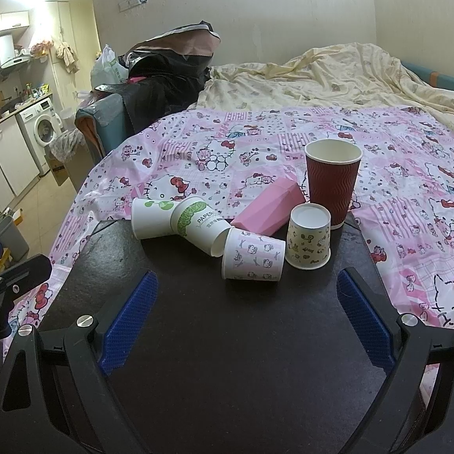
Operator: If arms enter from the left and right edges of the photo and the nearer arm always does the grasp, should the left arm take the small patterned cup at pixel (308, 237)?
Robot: no
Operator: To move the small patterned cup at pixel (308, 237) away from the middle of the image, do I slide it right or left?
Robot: right
